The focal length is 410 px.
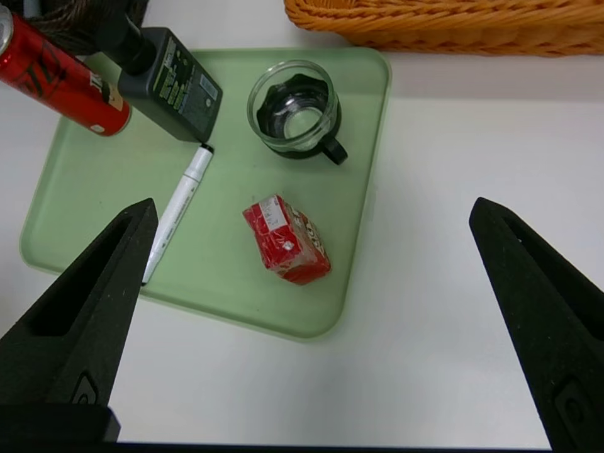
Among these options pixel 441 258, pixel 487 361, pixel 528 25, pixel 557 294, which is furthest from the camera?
pixel 441 258

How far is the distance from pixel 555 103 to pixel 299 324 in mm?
274

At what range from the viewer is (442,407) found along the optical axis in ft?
0.97

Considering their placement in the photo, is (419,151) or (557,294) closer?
(557,294)

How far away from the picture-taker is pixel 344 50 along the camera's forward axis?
393mm

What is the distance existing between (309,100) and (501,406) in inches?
11.30

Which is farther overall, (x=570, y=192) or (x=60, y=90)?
(x=60, y=90)

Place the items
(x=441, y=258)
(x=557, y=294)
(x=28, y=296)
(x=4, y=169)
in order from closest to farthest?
1. (x=557, y=294)
2. (x=441, y=258)
3. (x=28, y=296)
4. (x=4, y=169)

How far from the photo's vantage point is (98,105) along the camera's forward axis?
410 millimetres

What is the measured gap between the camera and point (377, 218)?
0.35m

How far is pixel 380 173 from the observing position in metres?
0.36

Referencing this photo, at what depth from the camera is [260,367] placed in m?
0.34

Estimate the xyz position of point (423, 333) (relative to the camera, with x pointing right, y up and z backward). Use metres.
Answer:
(0.091, -0.081, -0.314)

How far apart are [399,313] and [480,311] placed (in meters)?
0.06

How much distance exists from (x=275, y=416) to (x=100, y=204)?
11.28 inches

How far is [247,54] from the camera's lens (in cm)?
43.0

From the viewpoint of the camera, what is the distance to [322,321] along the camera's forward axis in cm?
33.6

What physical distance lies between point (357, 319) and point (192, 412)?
0.531ft

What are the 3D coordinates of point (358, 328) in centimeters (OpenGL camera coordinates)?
(4.4, -8.1, -32.7)

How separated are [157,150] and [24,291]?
214 mm

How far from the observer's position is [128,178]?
433 millimetres

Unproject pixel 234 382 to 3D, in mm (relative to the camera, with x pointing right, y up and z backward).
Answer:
(-57, -131, -341)

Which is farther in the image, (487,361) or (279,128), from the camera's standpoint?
(279,128)
